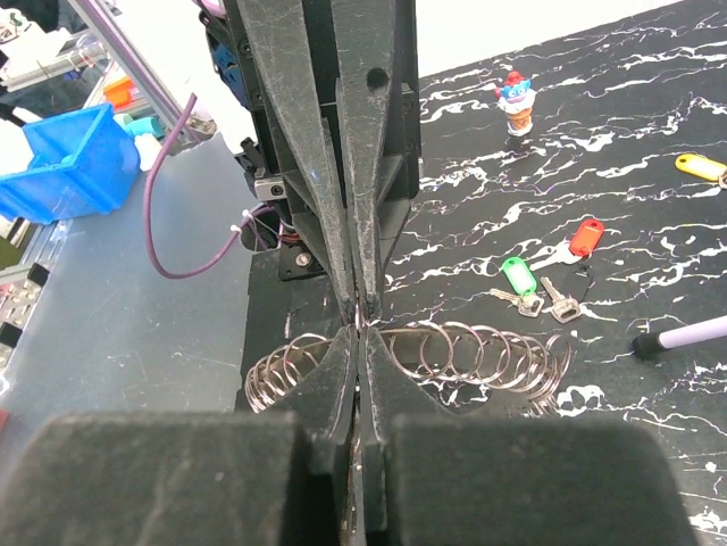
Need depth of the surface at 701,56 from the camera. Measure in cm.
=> 55
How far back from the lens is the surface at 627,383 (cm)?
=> 37
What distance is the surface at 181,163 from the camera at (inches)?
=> 31
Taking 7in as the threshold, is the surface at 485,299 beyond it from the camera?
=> yes
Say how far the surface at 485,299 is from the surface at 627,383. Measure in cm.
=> 15
